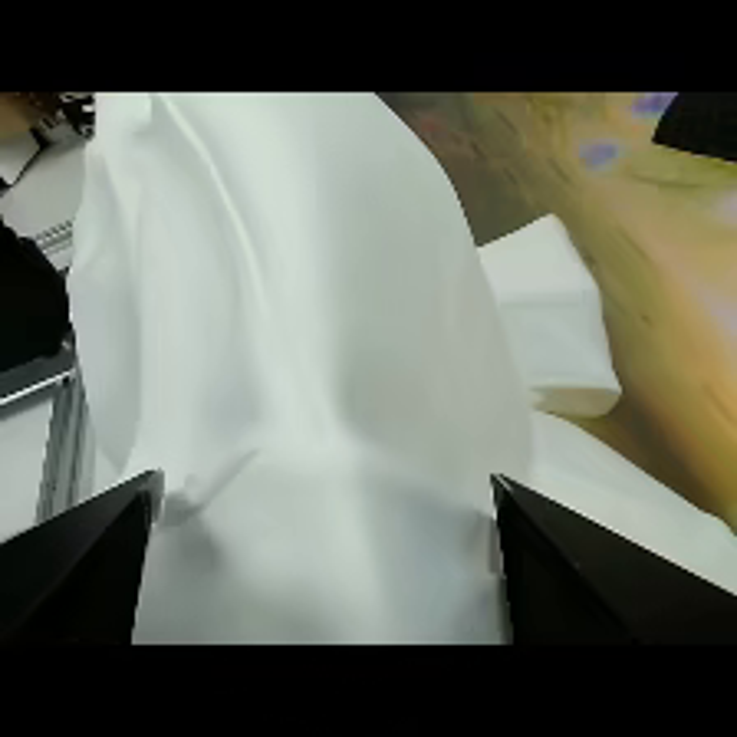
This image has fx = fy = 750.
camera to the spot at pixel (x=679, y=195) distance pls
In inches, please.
It's about 21.3 inches away.
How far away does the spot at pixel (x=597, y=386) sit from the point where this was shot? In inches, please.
Estimated at 16.9 inches.
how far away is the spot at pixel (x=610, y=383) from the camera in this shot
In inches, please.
It's about 17.0 inches away.
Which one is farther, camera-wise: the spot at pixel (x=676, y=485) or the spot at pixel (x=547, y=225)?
Looks like the spot at pixel (x=547, y=225).
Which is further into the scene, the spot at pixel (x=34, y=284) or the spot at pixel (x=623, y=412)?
The spot at pixel (x=34, y=284) is further away.
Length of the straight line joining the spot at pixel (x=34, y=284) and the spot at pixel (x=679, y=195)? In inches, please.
Around 20.7 inches, point to point.
